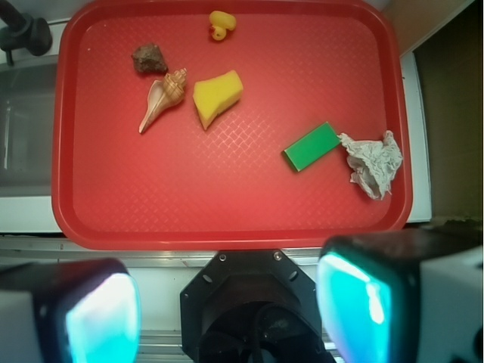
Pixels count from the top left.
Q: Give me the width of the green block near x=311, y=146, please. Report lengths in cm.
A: Approx. 3.1 cm
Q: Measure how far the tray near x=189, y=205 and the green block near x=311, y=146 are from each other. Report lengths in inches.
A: Approx. 6.3 in
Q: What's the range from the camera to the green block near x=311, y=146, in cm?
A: Approx. 29.2 cm
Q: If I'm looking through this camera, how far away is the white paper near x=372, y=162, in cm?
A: Approx. 27.8 cm
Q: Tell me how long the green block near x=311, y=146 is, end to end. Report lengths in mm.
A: Approx. 67 mm
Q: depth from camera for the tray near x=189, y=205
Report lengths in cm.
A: Approx. 29.4 cm
